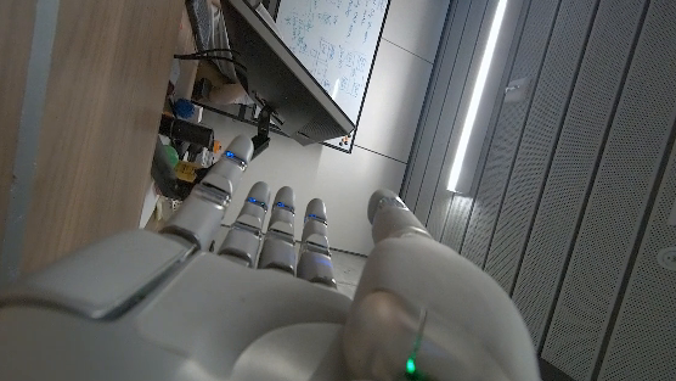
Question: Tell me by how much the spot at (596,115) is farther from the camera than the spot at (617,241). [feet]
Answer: 0.6 feet

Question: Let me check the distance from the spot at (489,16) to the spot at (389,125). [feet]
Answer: 3.1 feet

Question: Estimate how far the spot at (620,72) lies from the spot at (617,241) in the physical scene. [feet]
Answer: 2.2 feet

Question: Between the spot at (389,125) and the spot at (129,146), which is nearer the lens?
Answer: The spot at (129,146)

